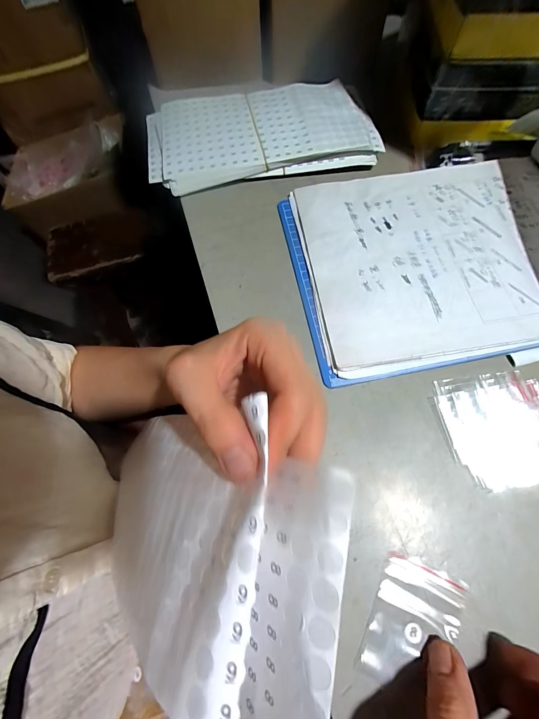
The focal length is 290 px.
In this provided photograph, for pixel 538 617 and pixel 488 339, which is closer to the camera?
pixel 538 617

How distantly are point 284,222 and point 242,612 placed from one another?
0.308 m

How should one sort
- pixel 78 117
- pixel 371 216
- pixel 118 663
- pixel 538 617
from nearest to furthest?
pixel 538 617 → pixel 118 663 → pixel 371 216 → pixel 78 117

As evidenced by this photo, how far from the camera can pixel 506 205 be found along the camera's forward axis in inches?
11.43

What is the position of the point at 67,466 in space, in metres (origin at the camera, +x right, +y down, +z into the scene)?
(-0.163, 0.086, 0.237)

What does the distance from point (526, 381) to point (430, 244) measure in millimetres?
147

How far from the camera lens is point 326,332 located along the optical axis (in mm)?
249

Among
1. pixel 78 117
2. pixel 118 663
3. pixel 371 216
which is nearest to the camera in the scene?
pixel 118 663

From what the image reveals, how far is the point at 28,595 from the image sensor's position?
0.583 ft

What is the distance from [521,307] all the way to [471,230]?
0.091m

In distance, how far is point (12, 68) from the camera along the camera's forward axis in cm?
68.8

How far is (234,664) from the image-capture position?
0.343 feet

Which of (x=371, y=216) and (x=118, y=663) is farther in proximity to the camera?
(x=371, y=216)

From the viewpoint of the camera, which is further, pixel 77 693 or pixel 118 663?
pixel 118 663

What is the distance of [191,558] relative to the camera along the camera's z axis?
5.59 inches

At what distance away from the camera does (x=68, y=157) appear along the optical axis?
802mm

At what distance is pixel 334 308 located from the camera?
255mm

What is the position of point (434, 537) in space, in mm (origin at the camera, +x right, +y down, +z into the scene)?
(113, 121, 193)

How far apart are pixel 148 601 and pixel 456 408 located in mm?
240

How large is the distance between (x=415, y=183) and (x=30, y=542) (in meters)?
0.453

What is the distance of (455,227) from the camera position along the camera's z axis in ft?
0.940

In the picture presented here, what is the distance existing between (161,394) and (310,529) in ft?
0.599

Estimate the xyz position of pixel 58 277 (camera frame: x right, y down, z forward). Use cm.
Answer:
(-46.2, -18.0, 65.3)
